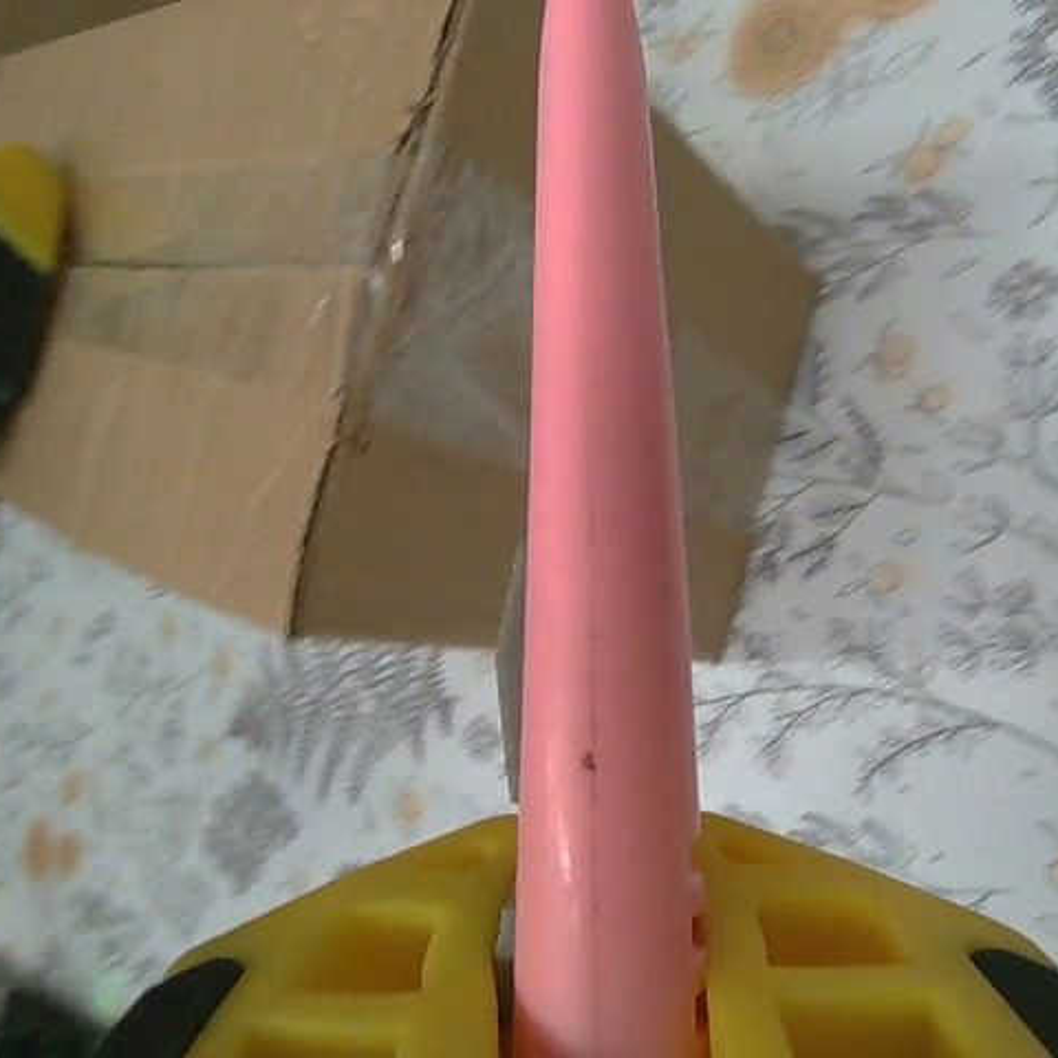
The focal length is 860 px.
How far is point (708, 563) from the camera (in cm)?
26.3
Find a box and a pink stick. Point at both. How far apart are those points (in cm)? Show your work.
Box: pixel (274, 417), depth ≈ 15.9 cm
Pink stick: pixel (609, 825), depth ≈ 6.3 cm
Difference across the image ≈ 7.4 cm
Depth difference = 15.9 − 6.3 = 9.6 cm
Straight-line distance = √(difference across the image² + depth difference²) = √(7.4² + 9.6²) = 12.1 cm
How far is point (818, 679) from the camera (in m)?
0.262
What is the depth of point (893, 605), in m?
0.252
